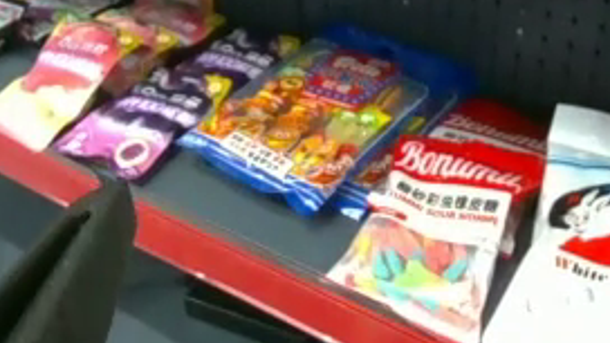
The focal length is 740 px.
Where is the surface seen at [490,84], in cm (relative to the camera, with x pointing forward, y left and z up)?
(73.1, -18.5, 8.5)

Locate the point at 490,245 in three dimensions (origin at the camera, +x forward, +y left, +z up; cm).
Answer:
(53.2, -13.7, -5.5)

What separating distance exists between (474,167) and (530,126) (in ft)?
0.443

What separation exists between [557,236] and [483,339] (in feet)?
0.317

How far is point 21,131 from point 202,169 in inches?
7.83

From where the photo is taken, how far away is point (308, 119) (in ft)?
2.209

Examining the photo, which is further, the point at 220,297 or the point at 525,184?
the point at 220,297

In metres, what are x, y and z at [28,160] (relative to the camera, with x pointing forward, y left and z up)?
(0.736, 0.262, 0.009)

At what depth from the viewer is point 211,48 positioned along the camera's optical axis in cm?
82.0

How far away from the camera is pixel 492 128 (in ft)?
2.228

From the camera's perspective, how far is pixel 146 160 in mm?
678

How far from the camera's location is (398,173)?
0.601 meters

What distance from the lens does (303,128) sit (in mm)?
662

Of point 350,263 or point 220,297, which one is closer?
point 350,263

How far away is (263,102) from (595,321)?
35.9 centimetres

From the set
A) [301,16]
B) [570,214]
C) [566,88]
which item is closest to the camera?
[570,214]

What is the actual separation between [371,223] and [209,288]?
53.2 centimetres

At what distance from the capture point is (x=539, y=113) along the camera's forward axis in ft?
2.341

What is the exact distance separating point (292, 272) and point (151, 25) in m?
0.397

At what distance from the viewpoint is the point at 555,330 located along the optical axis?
48.7cm

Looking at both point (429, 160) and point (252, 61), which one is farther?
point (252, 61)

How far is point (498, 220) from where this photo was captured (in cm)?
54.0

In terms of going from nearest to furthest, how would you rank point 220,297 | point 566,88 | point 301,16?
point 566,88
point 301,16
point 220,297
